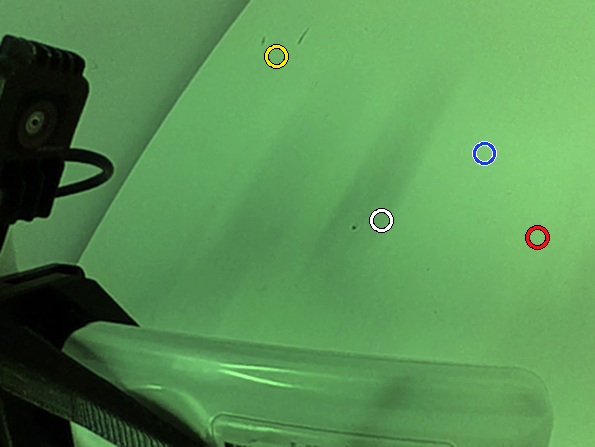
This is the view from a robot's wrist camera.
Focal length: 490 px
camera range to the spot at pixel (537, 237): 11.0 inches
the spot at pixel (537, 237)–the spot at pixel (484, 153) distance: 3.0 inches
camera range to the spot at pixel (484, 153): 12.9 inches
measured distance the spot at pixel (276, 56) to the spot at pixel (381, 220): 10.6 inches
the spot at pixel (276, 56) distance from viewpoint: 20.7 inches
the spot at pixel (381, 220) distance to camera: 13.8 inches
